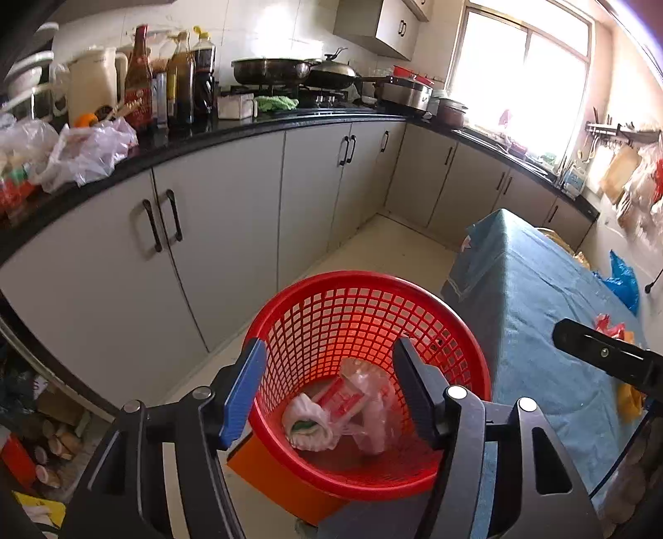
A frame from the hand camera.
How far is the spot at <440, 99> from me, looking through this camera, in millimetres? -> That's 1408 millimetres.
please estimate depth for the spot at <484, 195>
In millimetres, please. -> Looks like 1327 millimetres.
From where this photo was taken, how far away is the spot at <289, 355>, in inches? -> Somewhere near 10.0 inches.
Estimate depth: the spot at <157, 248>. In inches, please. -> I'd estimate 17.7 inches.
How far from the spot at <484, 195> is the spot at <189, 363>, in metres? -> The distance is about 1.754 metres.
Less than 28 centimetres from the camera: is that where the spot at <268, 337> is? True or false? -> true
